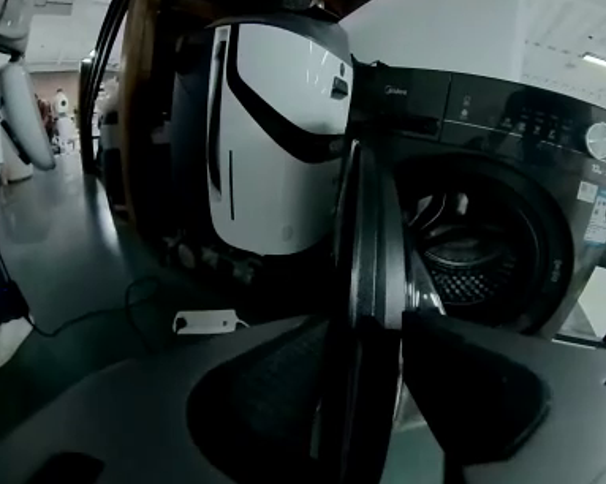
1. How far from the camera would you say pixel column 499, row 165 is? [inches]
12.2 inches
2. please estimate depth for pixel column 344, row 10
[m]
1.330 meters
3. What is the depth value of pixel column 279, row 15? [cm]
57.5 centimeters
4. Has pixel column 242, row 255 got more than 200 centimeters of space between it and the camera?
nope
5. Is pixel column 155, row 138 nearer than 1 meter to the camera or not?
nope
